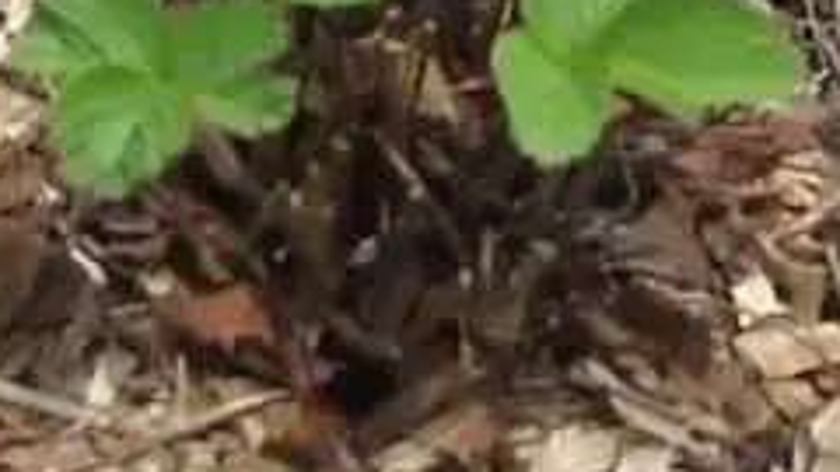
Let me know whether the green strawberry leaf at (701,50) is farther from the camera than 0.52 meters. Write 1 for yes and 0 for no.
1

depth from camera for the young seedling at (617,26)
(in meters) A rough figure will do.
0.88 meters

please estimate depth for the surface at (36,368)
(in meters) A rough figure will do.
0.92 meters

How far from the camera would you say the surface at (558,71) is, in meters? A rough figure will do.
0.88 meters

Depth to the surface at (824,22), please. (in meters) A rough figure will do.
0.99 meters

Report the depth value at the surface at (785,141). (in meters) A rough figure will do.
0.96 meters

